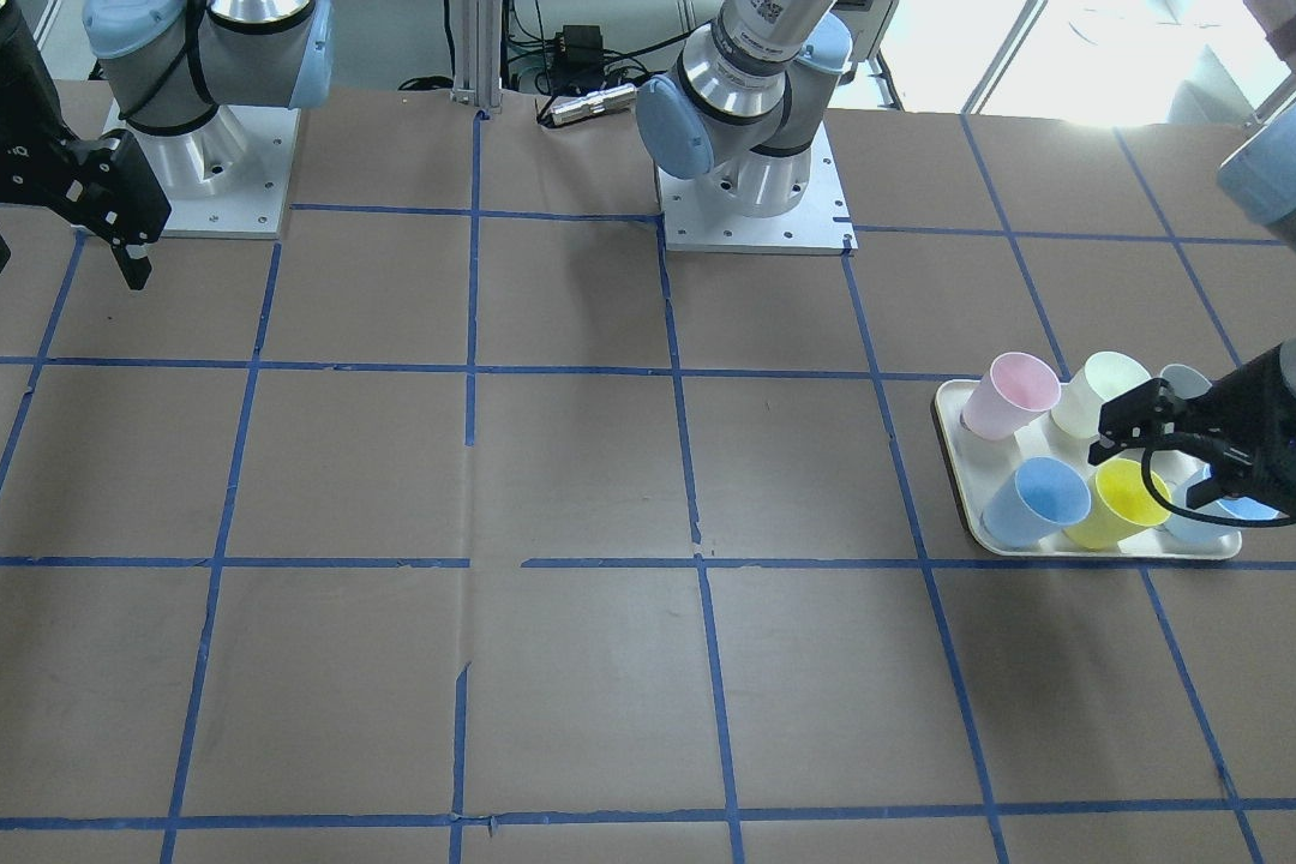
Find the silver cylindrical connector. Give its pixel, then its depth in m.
(597, 101), 1.176 m
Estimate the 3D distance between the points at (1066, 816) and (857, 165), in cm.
83.3
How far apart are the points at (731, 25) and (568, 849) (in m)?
0.771
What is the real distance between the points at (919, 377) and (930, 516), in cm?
18.3
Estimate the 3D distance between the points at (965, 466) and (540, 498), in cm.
47.9
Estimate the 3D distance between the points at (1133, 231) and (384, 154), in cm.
102.2
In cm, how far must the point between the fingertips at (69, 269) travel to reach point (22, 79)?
14.6
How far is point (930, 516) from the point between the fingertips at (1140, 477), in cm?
20.5
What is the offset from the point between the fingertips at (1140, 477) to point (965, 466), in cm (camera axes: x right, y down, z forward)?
-4.9, -0.3, 20.3
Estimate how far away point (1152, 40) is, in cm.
276.3
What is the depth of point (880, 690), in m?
0.805
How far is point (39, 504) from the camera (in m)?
0.864
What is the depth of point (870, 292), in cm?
105.2
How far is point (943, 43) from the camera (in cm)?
261.7
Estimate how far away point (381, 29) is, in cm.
231.6
